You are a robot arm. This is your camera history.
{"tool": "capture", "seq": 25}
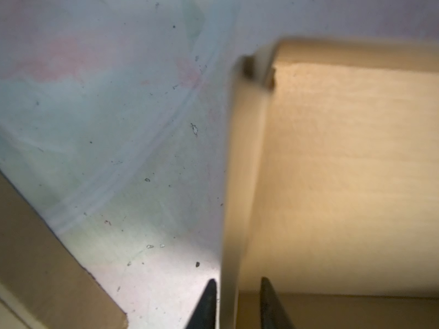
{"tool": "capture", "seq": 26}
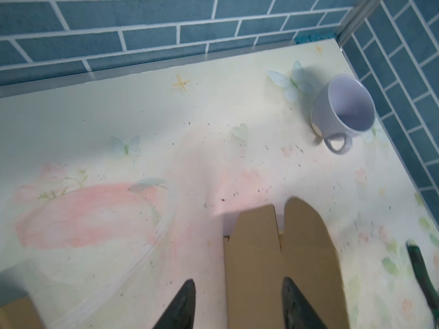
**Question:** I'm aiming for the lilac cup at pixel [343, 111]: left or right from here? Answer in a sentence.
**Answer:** With the gripper as reference, the lilac cup at pixel [343, 111] sits to the right.

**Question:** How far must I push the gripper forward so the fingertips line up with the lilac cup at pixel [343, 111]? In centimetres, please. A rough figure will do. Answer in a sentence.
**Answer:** Depth-wise, along the approach, the lilac cup at pixel [343, 111] lies in front of the fingers by 36 cm.

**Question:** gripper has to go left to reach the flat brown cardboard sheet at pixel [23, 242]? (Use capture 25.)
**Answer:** Yep

